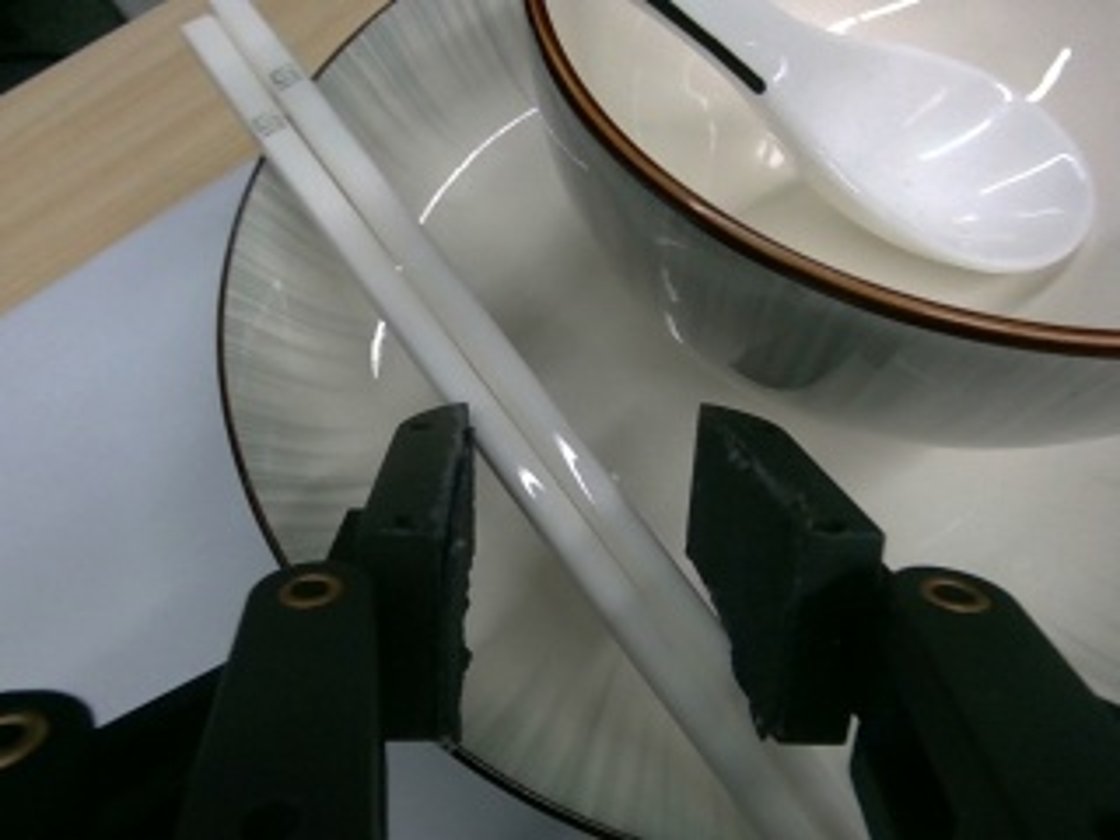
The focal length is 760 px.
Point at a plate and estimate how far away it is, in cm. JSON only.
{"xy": [1107, 530], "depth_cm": 12.1}
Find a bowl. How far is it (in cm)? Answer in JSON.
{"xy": [929, 351], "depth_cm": 7.2}
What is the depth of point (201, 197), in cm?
17.4
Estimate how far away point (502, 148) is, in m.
0.16
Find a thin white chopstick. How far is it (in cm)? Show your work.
Pixel: (670, 635)
Opposite edges: (476, 437), (541, 390)
Size in pixels = sqrt((541 - 476)**2 + (437 - 390)**2) = 80 px
Real size ~ 1.0 cm
Distance = focal length * real size / size in pixels = 760 * 1.0 / 80 = 9.5 cm
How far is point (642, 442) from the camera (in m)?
0.14
